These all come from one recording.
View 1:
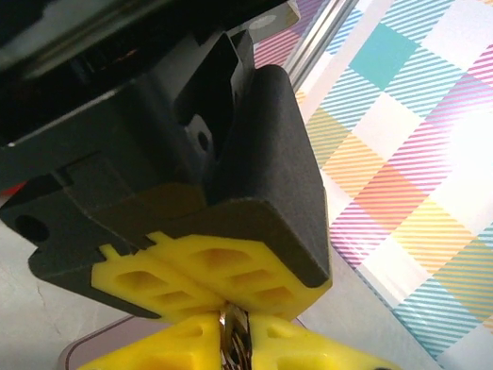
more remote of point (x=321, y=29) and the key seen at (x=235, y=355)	Point (x=321, y=29).
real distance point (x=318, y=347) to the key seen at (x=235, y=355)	0.023 meters.
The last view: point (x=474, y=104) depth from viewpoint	0.563 meters.
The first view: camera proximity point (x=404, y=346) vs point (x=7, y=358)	Point (x=7, y=358).
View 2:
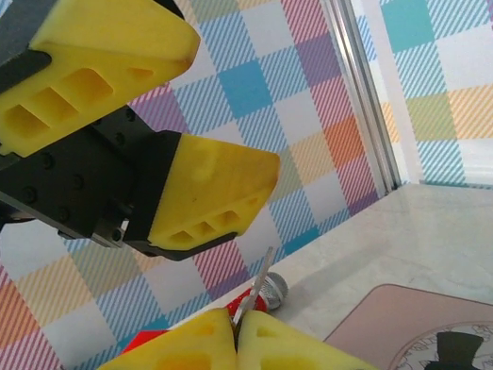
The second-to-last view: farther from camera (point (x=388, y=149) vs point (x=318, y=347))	Point (x=388, y=149).
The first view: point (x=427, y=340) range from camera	0.576 meters.
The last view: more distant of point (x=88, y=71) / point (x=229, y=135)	Point (x=229, y=135).
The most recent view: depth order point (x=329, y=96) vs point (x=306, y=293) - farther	Point (x=329, y=96).
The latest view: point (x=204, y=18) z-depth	0.640 meters.
